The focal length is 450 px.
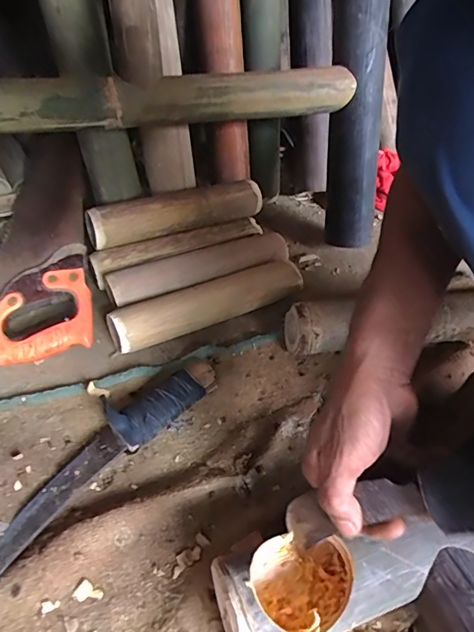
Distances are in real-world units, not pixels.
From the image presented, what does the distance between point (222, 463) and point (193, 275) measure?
25.7 cm

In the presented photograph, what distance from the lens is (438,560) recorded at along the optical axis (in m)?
0.35

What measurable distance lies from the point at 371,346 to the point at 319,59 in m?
0.65

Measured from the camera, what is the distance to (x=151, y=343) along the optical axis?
1.831 ft

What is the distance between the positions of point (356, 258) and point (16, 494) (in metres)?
0.57

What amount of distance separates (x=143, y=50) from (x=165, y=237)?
0.23m

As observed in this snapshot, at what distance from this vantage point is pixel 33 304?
55.4cm

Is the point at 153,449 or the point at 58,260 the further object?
the point at 58,260

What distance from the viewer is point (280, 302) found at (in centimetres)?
63.6

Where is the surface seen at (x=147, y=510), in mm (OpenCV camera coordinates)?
(-82, 179, 414)

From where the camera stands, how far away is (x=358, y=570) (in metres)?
0.34

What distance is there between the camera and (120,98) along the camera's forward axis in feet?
1.77

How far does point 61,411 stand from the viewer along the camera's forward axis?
1.630 ft

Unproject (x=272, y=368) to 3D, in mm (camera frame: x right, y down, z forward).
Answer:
(44, 66, 562)

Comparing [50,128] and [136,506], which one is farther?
[50,128]

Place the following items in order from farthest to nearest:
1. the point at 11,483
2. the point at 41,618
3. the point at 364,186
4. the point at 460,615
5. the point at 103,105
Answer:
the point at 364,186
the point at 103,105
the point at 11,483
the point at 41,618
the point at 460,615

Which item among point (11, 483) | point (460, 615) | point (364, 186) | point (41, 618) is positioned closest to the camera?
point (460, 615)

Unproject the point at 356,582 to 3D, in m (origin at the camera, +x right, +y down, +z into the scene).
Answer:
(0.088, 0.198, 0.334)

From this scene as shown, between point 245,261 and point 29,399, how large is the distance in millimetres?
326

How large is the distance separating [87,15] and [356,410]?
0.65 m

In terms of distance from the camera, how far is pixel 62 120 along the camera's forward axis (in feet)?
1.76

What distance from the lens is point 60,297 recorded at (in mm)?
561

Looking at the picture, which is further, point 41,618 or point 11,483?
point 11,483
